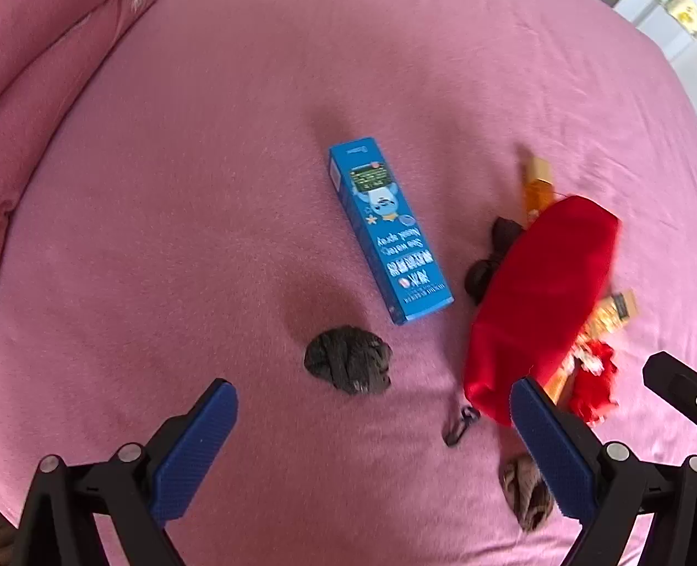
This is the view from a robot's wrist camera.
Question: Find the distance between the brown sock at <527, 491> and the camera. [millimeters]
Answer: 247

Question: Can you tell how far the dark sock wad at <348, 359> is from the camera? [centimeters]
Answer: 24.7

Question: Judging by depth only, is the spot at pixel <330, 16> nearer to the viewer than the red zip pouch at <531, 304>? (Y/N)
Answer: N

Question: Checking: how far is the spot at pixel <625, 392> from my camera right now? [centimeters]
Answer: 30.6

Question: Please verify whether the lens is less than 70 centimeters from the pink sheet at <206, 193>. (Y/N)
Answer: Y

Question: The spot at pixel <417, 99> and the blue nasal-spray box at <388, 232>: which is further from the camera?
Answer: spot at pixel <417, 99>

